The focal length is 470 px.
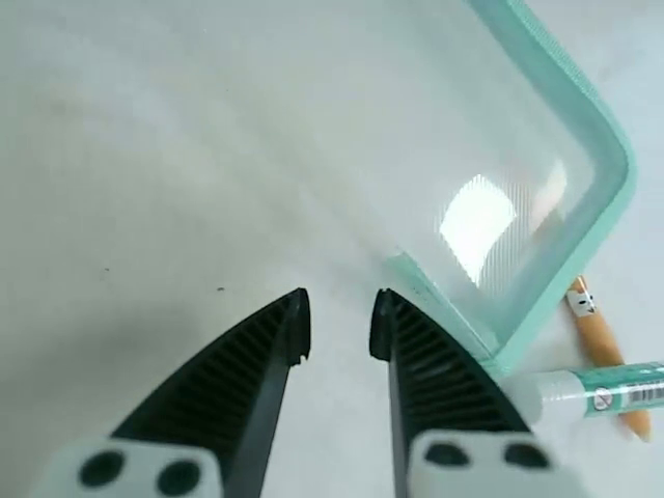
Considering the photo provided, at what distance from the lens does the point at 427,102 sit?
24.5 cm

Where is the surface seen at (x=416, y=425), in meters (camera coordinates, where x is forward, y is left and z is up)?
(0.088, -0.014, -0.033)

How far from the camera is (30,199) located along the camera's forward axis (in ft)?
0.54

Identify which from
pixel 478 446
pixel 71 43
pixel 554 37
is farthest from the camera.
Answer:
pixel 554 37

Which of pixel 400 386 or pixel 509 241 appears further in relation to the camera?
pixel 509 241

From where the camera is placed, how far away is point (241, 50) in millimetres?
210

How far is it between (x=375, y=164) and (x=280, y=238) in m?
0.06

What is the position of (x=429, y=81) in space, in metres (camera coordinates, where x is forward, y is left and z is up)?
(0.248, -0.045, 0.089)

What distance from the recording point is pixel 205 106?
0.20 metres

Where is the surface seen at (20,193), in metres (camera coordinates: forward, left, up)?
(0.165, 0.114, 0.020)

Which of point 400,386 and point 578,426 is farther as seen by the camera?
point 578,426

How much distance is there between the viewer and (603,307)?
0.858ft

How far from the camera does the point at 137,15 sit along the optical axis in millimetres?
196

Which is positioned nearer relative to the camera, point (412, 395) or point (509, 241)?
point (412, 395)

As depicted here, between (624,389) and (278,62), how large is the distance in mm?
226

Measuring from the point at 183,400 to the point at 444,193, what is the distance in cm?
17.7

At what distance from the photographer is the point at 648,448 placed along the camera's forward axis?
25.1 cm

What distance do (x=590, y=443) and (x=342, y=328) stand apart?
0.14m

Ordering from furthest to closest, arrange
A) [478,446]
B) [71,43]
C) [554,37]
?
[554,37] → [71,43] → [478,446]

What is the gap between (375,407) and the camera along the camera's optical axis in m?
0.20

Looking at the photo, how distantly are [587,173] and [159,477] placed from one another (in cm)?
28.4

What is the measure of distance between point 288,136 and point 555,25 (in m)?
0.21

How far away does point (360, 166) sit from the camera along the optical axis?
0.22 m
